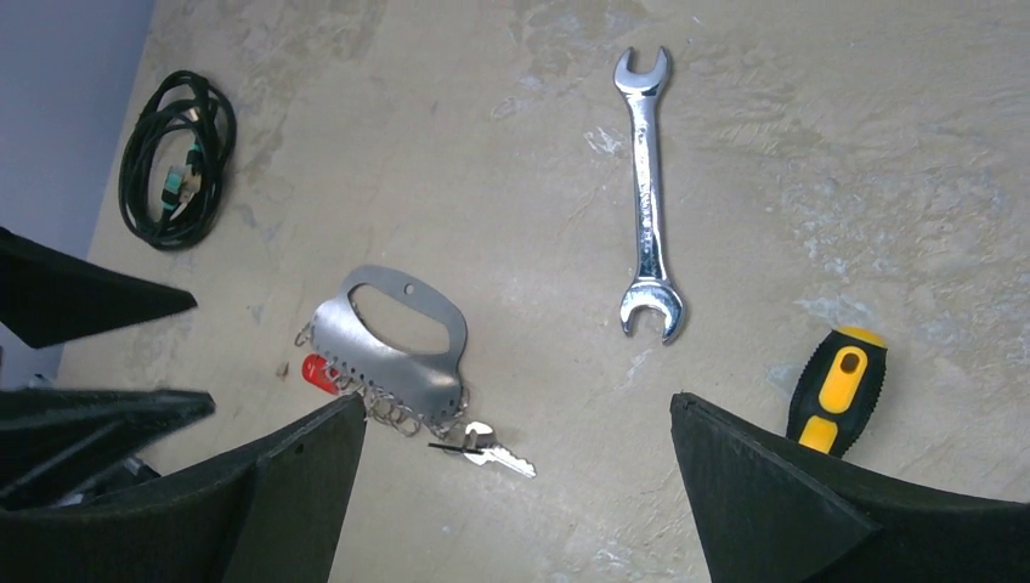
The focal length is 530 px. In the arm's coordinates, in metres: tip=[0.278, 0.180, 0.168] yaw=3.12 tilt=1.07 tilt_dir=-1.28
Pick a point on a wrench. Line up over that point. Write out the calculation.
Wrench: pixel (652, 294)
Where the gripper would land: (663, 391)
Offset right in the picture ≈ -0.001 m
Offset up in the picture ≈ 0.051 m
Picture right, in the arm's axes = (cos(yaw), sin(yaw)) = (cos(3.12), sin(3.12)) = (-1.000, 0.022)
Picture up, in the arm's axes = (-sin(yaw), cos(yaw)) = (-0.022, -1.000)
Move = offset right × picture right + offset up × picture up = -0.001 × (-1.000, 0.022) + 0.051 × (-0.022, -1.000) = (0.000, -0.051) m
New position = tip + move = (0.278, 0.180) + (0.000, -0.051) = (0.278, 0.129) m
Length of the move = √(0.000² + (-0.051)²) = 0.051 m
Already lined up (within 0.02 m)? 0.051 ≥ 0.02, so no
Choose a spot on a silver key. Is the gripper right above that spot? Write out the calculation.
Silver key: pixel (481, 437)
Where the gripper would land: (663, 391)
Offset right in the picture ≈ -0.114 m
Offset up in the picture ≈ -0.028 m
Picture right, in the arm's axes = (cos(yaw), sin(yaw)) = (cos(3.12), sin(3.12)) = (-1.000, 0.022)
Picture up, in the arm's axes = (-sin(yaw), cos(yaw)) = (-0.022, -1.000)
Move = offset right × picture right + offset up × picture up = -0.114 × (-1.000, 0.022) + (-0.028) × (-0.022, -1.000) = (0.115, 0.025) m
New position = tip + move = (0.278, 0.180) + (0.115, 0.025) = (0.393, 0.205) m
Length of the move = √(0.115² + 0.025²) = 0.118 m
Lined up (within 0.02 m)? 0.118 ≥ 0.02, so no
